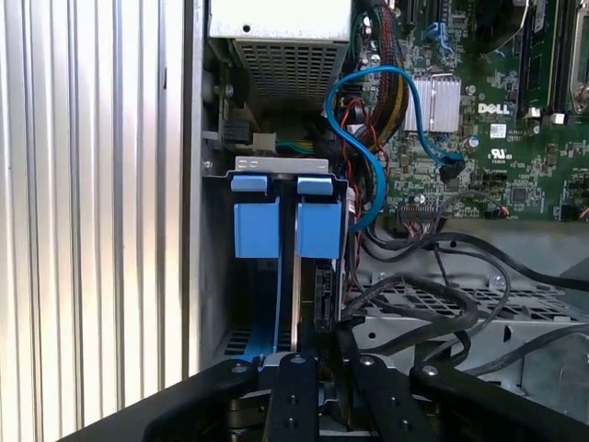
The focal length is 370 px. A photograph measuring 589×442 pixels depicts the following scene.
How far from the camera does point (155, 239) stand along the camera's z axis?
33.1 centimetres

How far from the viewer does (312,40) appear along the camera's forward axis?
0.159 metres

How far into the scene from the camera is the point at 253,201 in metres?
0.179

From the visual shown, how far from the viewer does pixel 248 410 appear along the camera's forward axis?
0.315 feet

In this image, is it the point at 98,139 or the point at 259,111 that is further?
the point at 98,139

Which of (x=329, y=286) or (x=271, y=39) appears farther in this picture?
(x=329, y=286)

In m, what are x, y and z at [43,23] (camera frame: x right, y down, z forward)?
(-0.219, -0.178, 0.316)

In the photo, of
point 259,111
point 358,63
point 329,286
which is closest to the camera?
point 329,286

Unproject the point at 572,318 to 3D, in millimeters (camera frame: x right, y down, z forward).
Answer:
(191, 63, 246)

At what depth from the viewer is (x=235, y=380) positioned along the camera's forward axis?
3.77 inches

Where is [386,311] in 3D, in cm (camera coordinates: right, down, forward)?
(6.4, 5.9, 25.2)

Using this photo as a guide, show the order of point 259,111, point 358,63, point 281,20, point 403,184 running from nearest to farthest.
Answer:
point 281,20 → point 259,111 → point 358,63 → point 403,184

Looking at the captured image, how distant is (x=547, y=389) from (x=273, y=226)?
0.631 feet

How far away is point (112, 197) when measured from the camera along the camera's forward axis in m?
0.328

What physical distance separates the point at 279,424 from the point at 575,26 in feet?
1.224

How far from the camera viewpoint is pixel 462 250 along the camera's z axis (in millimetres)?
327

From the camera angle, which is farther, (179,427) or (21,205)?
(21,205)

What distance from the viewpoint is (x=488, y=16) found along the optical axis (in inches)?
10.29

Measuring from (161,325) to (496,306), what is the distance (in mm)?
279

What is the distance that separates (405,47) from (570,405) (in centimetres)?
27.2

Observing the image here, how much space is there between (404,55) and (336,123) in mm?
140

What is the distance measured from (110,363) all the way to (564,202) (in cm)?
43.5

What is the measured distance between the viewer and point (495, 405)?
8.3 centimetres
